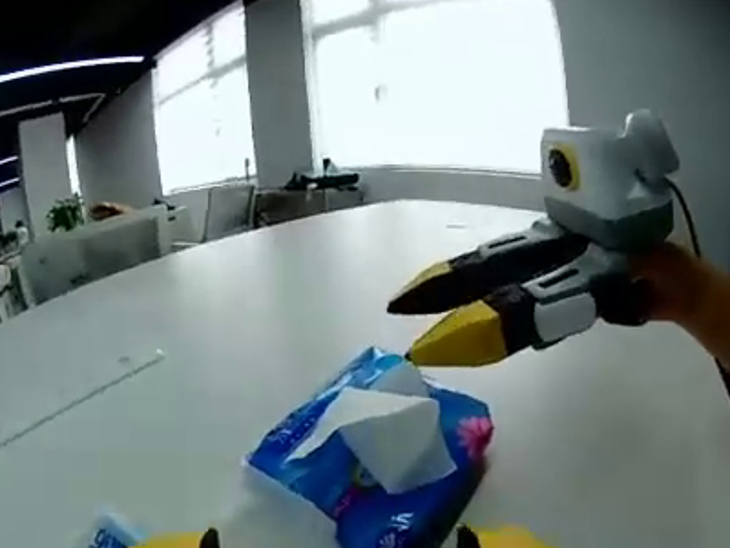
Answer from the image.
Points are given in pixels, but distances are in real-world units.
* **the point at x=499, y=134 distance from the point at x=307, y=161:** 142.6 centimetres
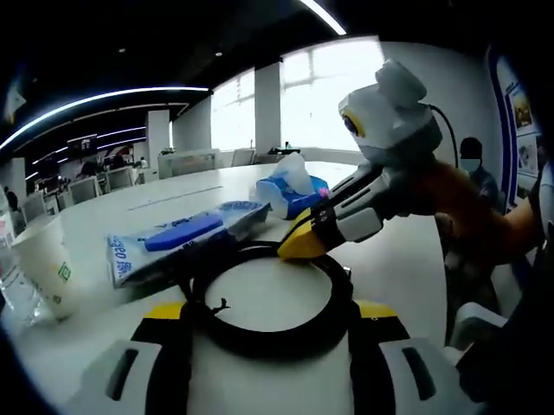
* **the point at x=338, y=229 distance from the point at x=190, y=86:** 527.0 centimetres
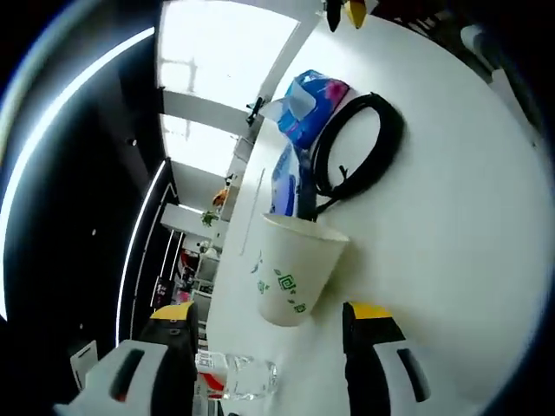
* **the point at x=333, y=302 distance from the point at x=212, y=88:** 339.2 centimetres
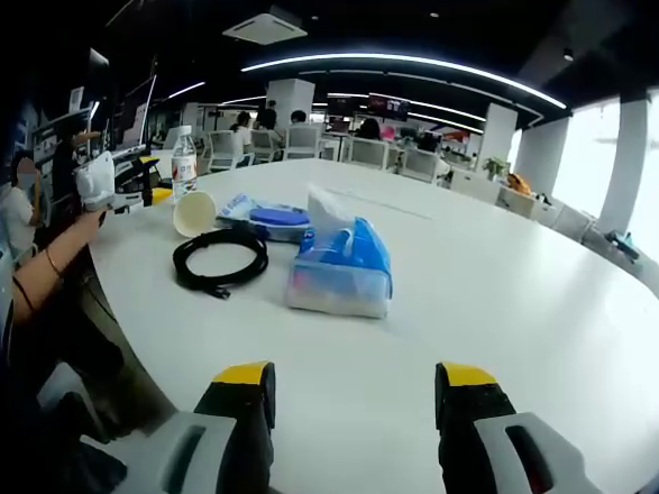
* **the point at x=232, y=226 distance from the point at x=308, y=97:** 566.9 centimetres
